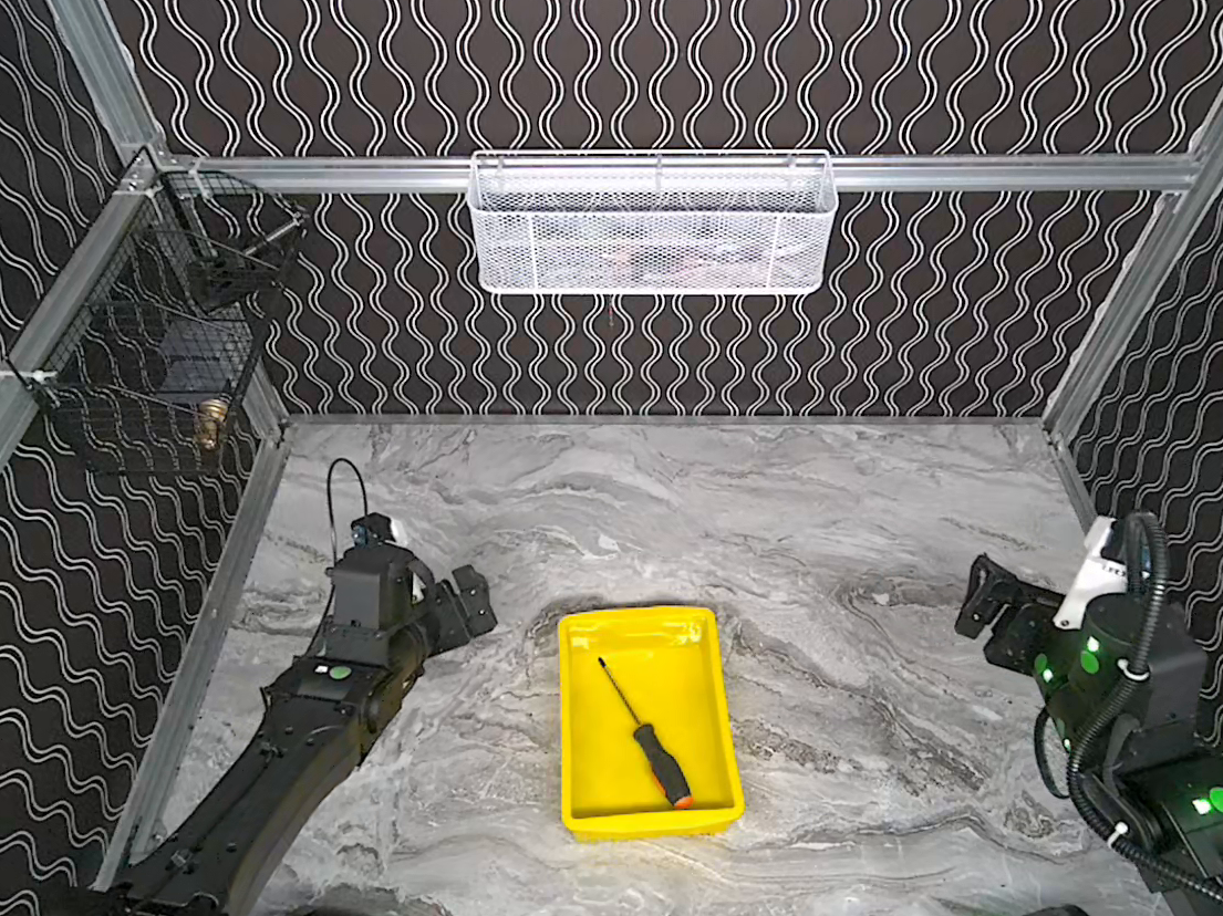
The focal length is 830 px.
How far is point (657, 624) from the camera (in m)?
0.98
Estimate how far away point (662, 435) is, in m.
1.22
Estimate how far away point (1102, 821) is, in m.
0.52
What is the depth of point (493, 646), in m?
0.99
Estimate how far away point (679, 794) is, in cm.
85.4
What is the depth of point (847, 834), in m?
0.86
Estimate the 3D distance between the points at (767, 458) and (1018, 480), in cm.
35.3
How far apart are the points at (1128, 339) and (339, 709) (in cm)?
109.1
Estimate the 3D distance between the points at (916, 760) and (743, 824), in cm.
21.0
